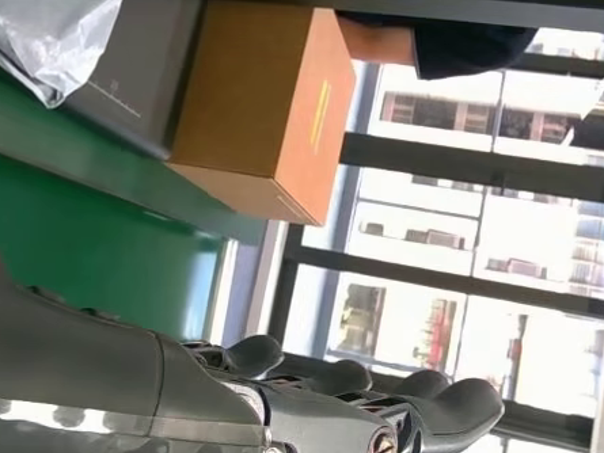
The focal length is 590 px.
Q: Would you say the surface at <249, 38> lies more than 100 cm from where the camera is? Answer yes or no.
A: no
